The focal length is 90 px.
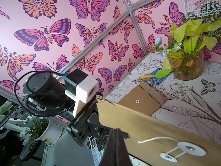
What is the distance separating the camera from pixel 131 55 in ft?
3.008

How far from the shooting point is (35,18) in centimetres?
57.3

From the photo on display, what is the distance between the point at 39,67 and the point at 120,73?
64.3 cm

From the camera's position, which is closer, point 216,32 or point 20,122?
point 216,32

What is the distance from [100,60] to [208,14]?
0.673 metres

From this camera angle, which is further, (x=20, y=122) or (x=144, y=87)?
(x=20, y=122)

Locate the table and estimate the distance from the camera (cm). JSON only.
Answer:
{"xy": [214, 103], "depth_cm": 38.2}

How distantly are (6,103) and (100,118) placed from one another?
3.196 ft

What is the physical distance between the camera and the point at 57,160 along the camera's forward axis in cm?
72.7

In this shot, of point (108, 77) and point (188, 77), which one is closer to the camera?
point (188, 77)

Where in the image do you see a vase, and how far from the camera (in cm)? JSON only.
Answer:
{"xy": [186, 67], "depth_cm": 46.2}

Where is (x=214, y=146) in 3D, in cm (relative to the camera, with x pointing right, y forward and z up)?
(9.8, 8.3, -5.6)

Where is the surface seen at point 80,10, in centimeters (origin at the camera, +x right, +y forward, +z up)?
(-20.5, 64.0, 46.0)

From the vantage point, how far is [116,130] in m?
0.090

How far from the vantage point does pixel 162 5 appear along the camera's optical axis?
534 millimetres

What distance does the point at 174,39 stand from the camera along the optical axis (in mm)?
450

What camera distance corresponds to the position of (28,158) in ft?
4.350

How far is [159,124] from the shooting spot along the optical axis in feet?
0.329

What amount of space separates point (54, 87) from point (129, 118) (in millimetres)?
168
